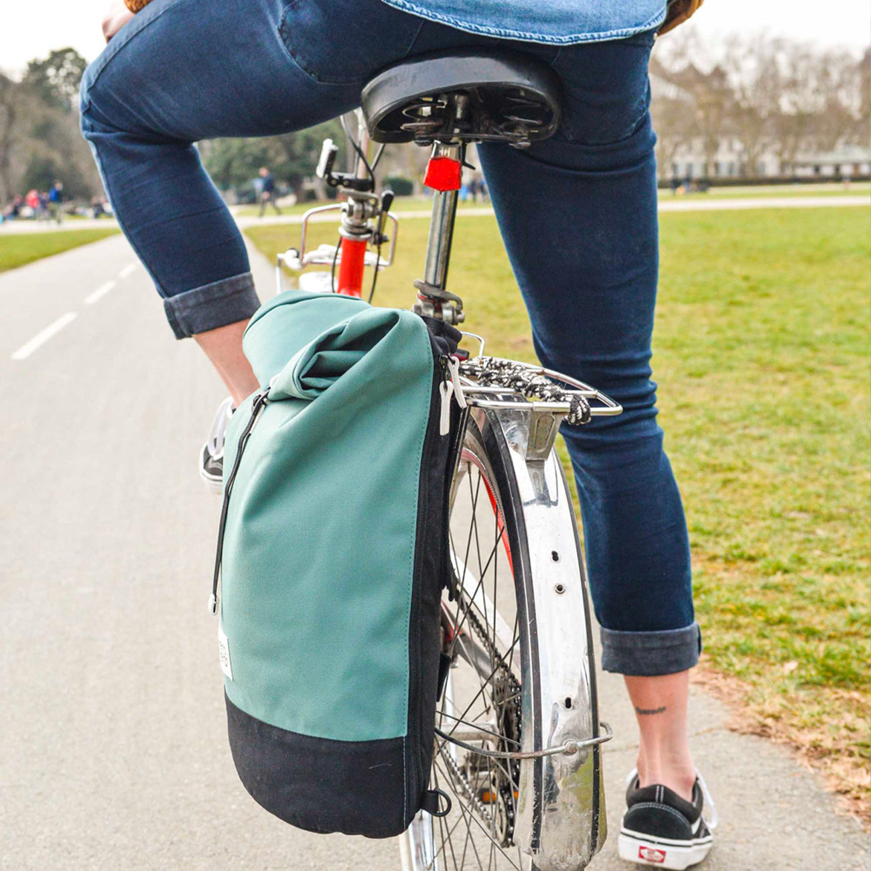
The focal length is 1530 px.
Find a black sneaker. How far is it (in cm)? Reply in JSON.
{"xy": [215, 449], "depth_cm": 193.0}
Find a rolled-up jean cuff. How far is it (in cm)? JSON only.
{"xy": [650, 650], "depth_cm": 173.0}
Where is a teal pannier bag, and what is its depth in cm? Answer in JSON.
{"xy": [337, 561], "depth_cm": 133.3}
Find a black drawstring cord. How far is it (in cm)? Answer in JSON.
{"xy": [228, 490], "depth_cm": 145.1}
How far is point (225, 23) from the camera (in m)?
1.505
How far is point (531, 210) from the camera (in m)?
1.645
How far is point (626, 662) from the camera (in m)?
1.736
